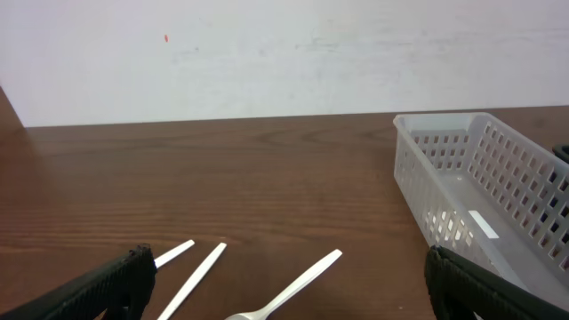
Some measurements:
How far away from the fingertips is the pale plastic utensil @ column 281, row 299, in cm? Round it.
19

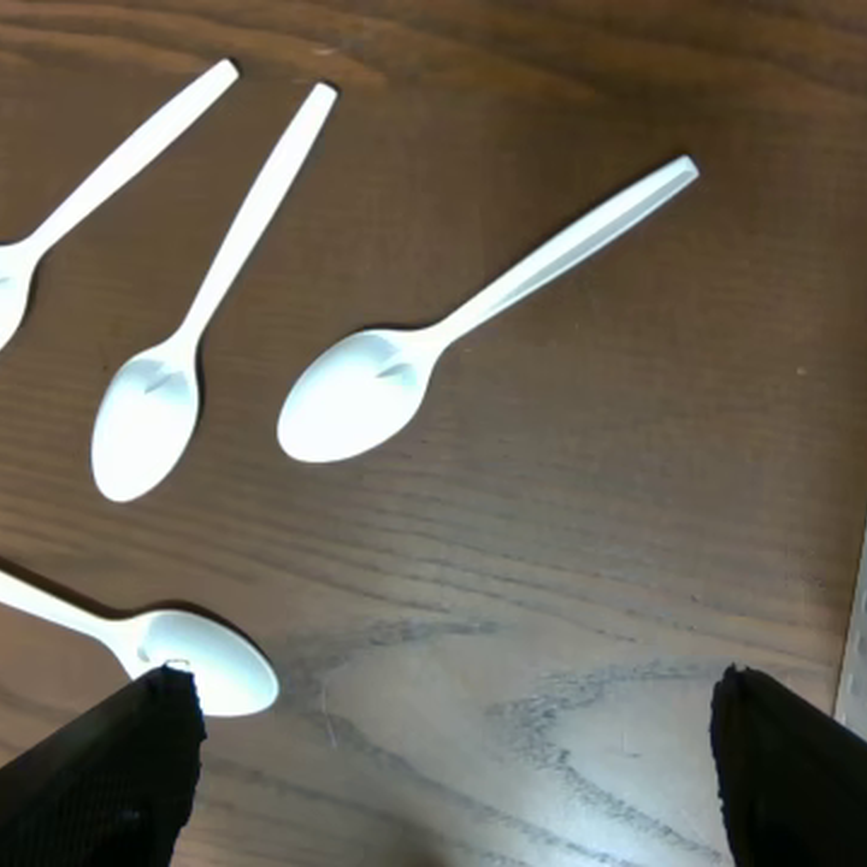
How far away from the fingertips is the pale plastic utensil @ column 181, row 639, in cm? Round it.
22

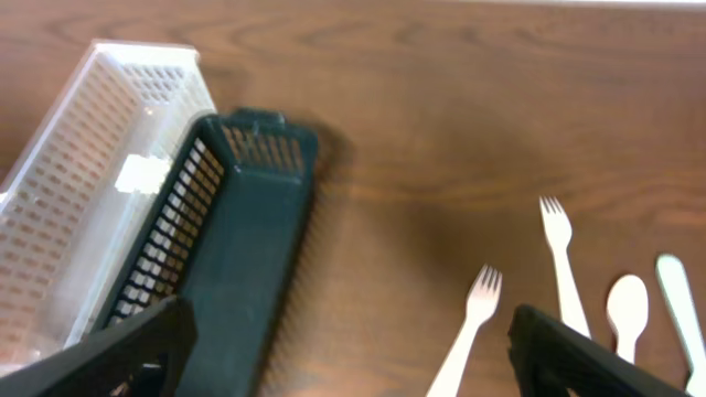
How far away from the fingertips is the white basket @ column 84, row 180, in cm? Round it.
43

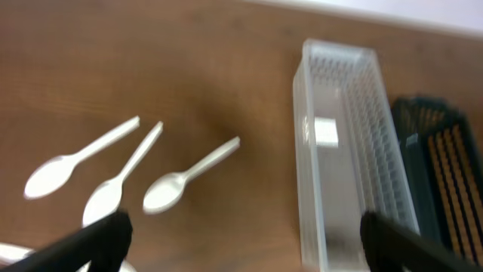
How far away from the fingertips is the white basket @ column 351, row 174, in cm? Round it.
36

